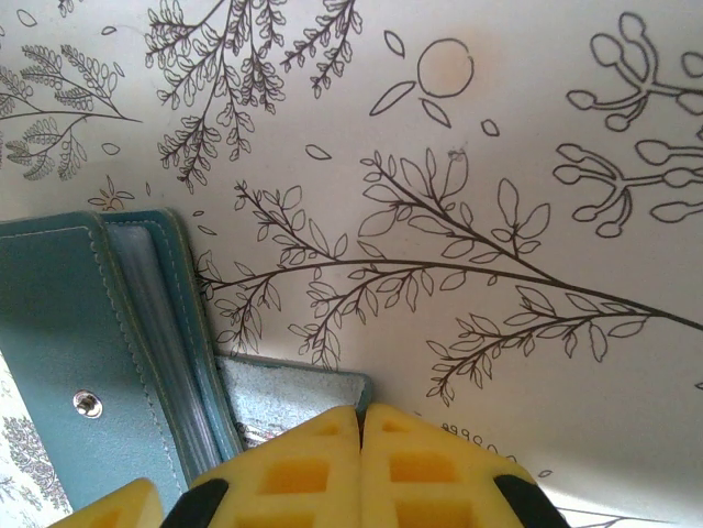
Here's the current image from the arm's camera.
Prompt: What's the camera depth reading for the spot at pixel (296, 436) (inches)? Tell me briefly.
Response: About 3.0 inches.

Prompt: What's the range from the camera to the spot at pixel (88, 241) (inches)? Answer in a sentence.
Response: I'd say 3.7 inches.

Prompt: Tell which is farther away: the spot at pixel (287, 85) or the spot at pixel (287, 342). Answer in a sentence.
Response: The spot at pixel (287, 342) sits farther back.

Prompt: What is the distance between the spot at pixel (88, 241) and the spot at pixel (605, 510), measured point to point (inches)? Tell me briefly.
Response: ~4.8 inches

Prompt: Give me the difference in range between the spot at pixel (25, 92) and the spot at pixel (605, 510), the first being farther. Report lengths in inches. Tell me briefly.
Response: 1.3 inches.

